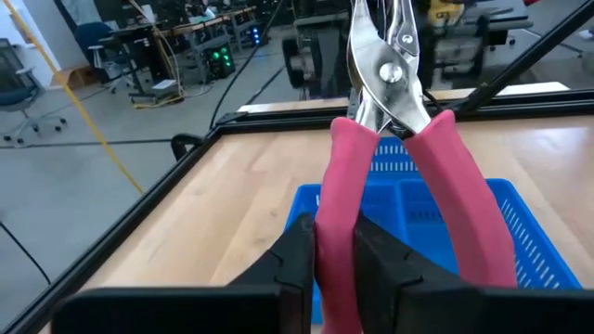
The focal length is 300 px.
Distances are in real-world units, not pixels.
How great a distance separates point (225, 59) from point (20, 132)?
2766 millimetres

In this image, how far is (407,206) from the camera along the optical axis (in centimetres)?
33.5

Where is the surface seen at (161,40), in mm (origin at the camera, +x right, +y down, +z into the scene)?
(-1887, -1779, 4096)

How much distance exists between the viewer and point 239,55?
510.6 cm

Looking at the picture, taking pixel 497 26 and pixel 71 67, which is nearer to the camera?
pixel 497 26

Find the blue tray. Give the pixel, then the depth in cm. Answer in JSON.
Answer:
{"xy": [520, 233], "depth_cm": 26.9}

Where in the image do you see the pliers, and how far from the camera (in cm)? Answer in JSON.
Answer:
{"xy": [349, 176], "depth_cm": 9.4}

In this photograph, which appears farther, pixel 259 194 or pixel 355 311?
pixel 259 194

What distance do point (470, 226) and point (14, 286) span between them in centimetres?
221.4

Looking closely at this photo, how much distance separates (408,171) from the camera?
0.435 m

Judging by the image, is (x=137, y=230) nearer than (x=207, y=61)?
Yes

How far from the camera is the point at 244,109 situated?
2.541 ft

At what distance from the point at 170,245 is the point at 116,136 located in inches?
135.16

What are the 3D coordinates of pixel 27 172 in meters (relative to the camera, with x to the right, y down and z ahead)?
(-2.589, 0.021, 2.829)

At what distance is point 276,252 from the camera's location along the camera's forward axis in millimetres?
74

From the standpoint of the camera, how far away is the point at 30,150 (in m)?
3.325

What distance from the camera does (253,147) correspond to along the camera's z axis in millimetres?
595

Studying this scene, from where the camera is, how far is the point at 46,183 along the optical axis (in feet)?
8.430

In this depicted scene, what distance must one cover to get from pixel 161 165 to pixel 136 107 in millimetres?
2104
